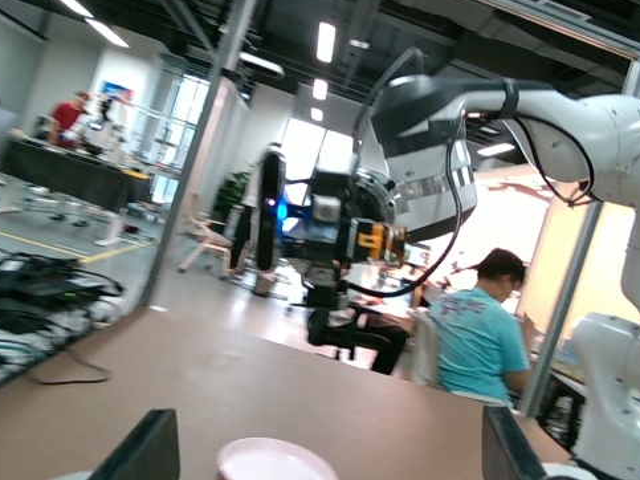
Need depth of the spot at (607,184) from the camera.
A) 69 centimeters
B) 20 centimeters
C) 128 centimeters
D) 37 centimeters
A)

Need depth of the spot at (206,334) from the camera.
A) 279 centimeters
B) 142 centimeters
B)

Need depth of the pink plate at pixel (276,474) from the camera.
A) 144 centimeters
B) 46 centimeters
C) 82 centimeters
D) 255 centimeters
C)

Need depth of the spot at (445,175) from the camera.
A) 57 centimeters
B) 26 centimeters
A)

